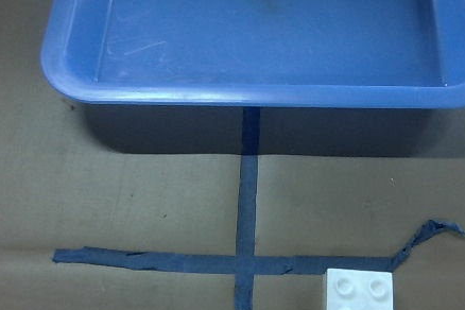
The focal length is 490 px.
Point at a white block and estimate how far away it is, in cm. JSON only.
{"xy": [359, 296], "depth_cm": 23.6}
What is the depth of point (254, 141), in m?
0.290
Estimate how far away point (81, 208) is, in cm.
27.3
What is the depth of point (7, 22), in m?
0.326
